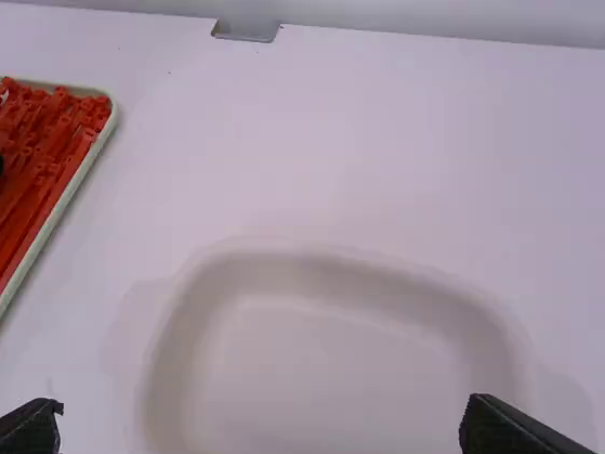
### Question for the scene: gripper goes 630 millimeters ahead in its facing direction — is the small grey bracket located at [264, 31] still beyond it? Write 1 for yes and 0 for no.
0

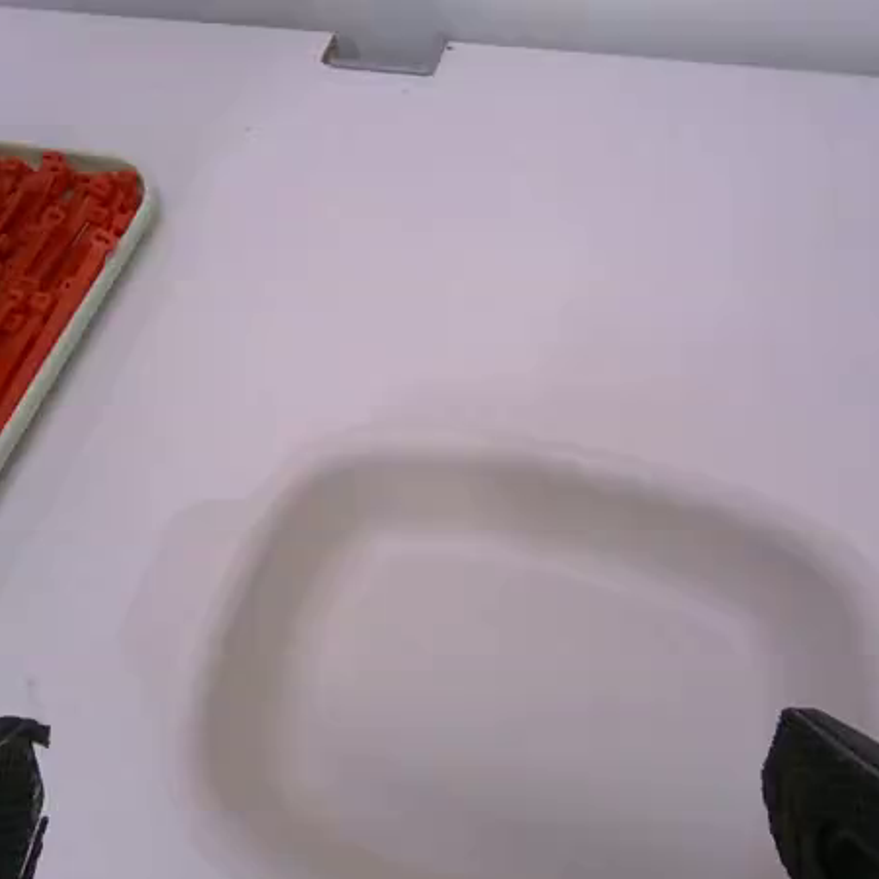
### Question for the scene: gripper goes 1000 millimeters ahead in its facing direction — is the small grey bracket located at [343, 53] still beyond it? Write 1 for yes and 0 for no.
0

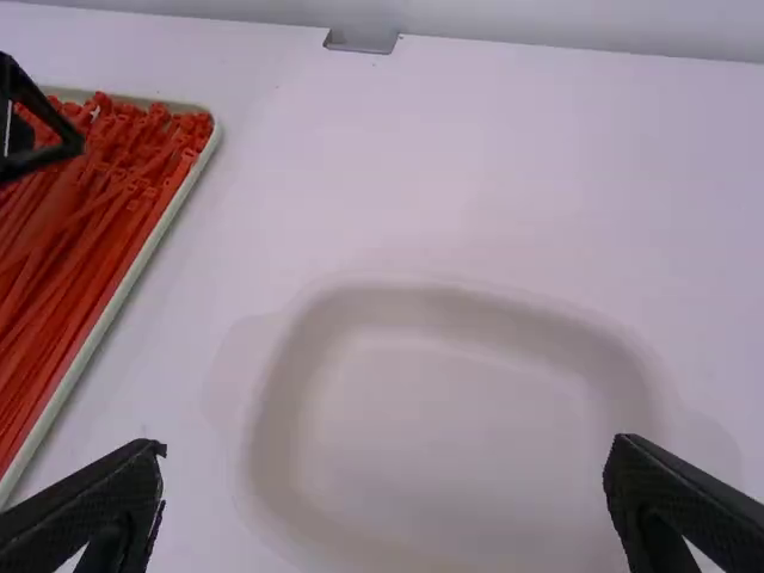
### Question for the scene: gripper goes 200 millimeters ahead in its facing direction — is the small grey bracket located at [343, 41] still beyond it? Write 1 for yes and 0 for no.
1

